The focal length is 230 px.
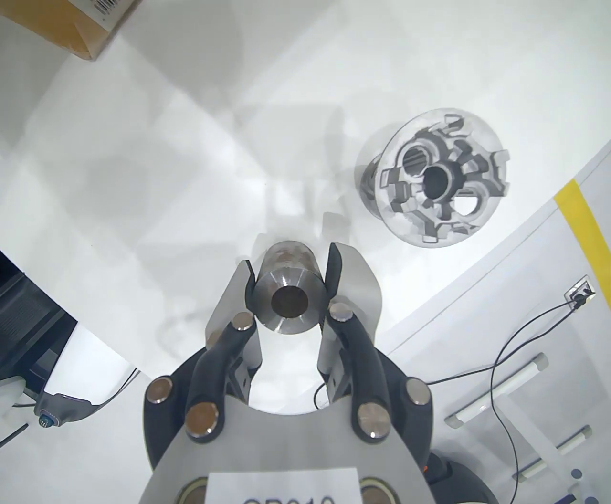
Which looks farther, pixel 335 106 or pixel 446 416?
pixel 446 416

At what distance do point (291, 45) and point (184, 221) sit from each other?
135mm

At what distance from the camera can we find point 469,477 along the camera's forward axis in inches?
36.44

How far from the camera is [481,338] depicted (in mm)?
836

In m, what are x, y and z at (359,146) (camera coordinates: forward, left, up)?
(0.152, -0.039, 0.071)

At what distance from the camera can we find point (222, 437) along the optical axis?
63 mm

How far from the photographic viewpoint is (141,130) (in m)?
0.147

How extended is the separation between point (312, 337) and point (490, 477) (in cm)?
160.9

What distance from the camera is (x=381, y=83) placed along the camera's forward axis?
14.2 cm

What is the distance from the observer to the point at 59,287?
0.181 meters

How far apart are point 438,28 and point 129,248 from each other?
0.260m

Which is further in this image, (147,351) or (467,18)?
(147,351)

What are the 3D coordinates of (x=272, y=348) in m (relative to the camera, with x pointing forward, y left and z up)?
(0.187, 0.023, -0.077)

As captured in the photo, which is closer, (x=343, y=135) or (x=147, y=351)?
(x=343, y=135)

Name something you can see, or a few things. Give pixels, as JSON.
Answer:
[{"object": "metal cylinder", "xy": [286, 292]}]

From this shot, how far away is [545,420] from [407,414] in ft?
5.200

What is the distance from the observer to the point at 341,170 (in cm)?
15.6

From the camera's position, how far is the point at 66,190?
158mm
